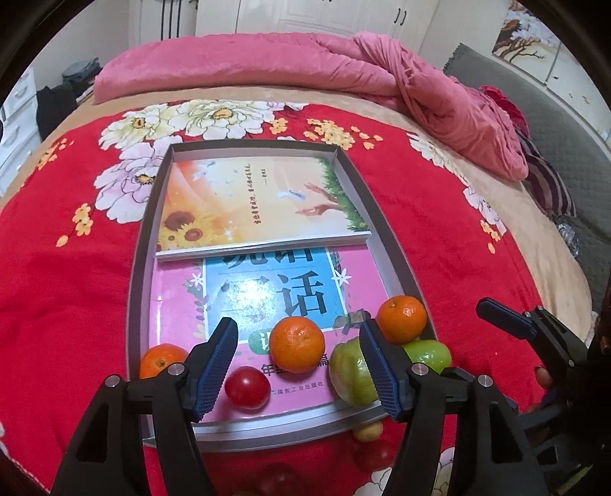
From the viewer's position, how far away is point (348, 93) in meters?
0.564

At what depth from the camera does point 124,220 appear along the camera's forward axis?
0.613 ft

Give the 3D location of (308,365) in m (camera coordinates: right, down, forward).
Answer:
(0.005, 0.068, 0.143)

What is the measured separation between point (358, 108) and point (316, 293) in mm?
518

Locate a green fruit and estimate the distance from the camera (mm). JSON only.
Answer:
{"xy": [349, 372], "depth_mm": 133}

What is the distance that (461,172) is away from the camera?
1.265ft

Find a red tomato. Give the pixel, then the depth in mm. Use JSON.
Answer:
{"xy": [247, 387], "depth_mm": 125}

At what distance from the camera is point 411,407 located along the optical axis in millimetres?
59

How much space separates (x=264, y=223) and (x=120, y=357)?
0.567 feet

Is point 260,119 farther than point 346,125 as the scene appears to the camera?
No

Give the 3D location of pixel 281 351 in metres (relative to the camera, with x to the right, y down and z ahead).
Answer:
(-0.012, 0.057, 0.141)

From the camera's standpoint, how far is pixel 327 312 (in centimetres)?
18.9

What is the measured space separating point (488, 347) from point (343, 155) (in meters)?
0.302

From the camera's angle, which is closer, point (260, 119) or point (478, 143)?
point (260, 119)

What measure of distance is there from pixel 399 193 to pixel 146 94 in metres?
0.627

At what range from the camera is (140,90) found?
1.256 ft

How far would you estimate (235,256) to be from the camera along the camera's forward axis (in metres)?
0.199

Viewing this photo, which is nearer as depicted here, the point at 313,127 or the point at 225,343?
the point at 225,343

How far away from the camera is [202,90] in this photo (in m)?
0.420
